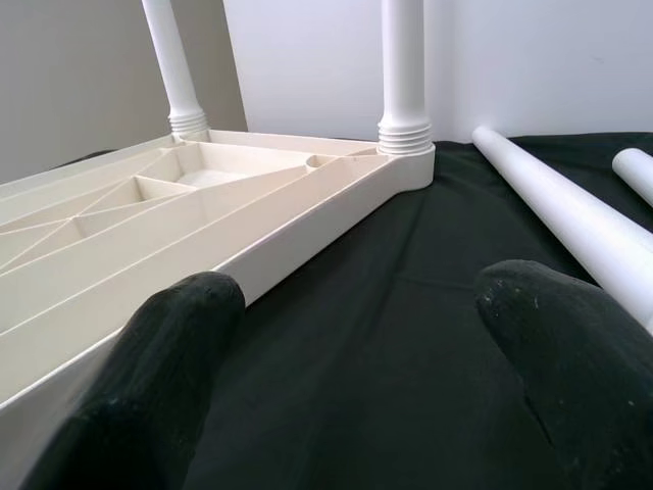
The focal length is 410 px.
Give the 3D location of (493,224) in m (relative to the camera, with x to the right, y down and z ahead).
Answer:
(0.121, -0.011, 0.300)

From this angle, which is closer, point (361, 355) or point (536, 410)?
point (536, 410)

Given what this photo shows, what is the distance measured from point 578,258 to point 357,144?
0.233 metres

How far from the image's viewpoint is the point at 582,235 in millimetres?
226

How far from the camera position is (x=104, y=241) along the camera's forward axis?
0.826ft

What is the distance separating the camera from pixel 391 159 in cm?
36.1

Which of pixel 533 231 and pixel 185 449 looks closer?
pixel 185 449

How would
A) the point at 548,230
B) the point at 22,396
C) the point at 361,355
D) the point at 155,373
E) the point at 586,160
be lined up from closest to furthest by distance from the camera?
the point at 155,373
the point at 22,396
the point at 361,355
the point at 548,230
the point at 586,160

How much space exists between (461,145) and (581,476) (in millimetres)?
427

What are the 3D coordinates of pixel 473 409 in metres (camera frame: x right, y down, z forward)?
(0.057, 0.066, 0.161)

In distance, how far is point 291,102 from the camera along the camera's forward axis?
1.713 feet

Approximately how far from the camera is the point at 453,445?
0.149 m

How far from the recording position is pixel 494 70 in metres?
0.430

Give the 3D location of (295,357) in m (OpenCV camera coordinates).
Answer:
(-0.015, 0.057, 0.199)

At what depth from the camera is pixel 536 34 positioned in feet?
1.329

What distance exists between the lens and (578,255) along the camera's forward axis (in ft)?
0.755

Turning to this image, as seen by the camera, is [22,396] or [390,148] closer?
[22,396]

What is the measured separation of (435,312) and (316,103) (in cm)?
36.5

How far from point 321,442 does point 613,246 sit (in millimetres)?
169

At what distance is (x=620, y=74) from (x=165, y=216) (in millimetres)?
434

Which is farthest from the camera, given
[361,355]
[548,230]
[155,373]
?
[548,230]

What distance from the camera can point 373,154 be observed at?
1.283ft

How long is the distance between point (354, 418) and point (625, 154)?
0.331 metres
